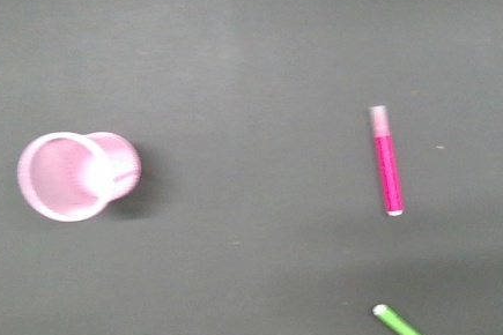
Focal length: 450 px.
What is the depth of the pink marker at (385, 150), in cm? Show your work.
Real span: about 13.2 cm
Opposite edges: (378, 107), (396, 215)
Span in the image = sqrt((396 - 378)^2 + (215 - 107)^2) = 109 px
Depth = focal length * real span / span in the image = 450 * 13.2 / 109 = 54.5 cm
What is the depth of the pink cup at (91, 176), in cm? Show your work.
Real span: about 13.0 cm
Opposite edges: (17, 176), (139, 176)
Span in the image = 139 - 17 = 122 px
Depth = focal length * real span / span in the image = 450 * 13.0 / 122 = 48.0 cm
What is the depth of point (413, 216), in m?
0.556
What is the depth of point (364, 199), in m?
0.551
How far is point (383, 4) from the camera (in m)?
0.505
